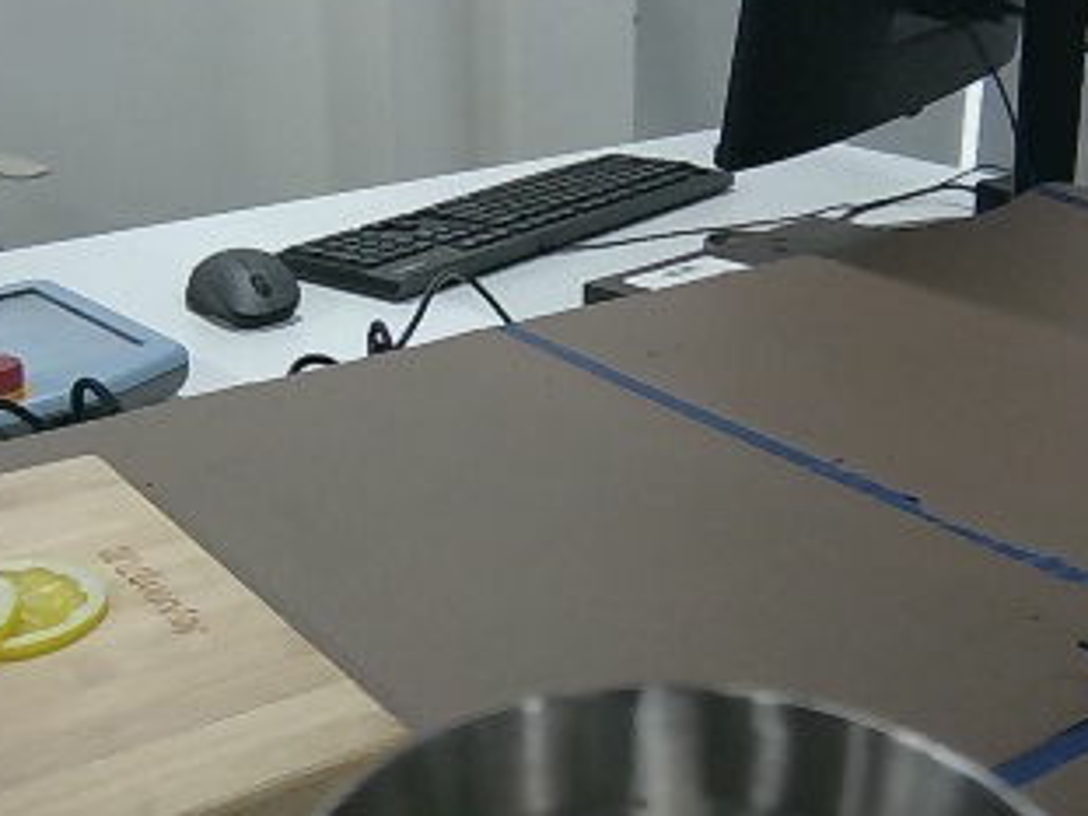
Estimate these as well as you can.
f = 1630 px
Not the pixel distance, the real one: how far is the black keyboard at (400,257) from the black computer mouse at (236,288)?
About 0.143 m.

